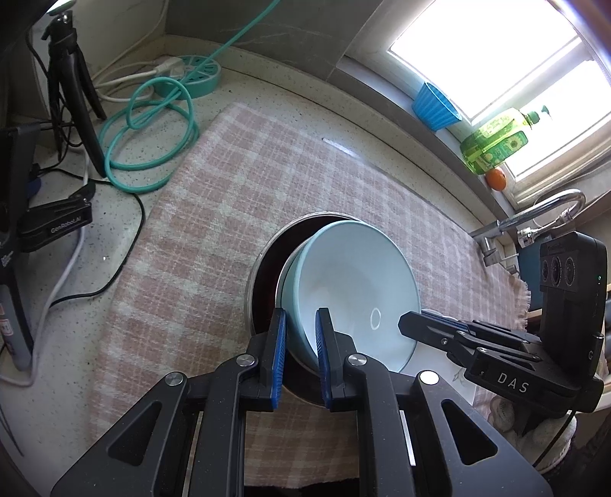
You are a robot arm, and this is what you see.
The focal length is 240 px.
The spot at (387, 120) has a depth from the camera of 38.6 cm.
The distance from the camera to the spot at (427, 91) is 33.1 cm.
Straight-line distance, the spot at (195, 309) to the spot at (427, 91): 52.0 cm.
Between the spot at (494, 292) and the spot at (411, 283), the nearer to the camera turns out to be the spot at (411, 283).
When the spot at (424, 235) and the spot at (418, 320) are compared by camera distance, the farther is the spot at (424, 235).
In camera coordinates, the spot at (195, 309) has a depth of 18.0 cm.
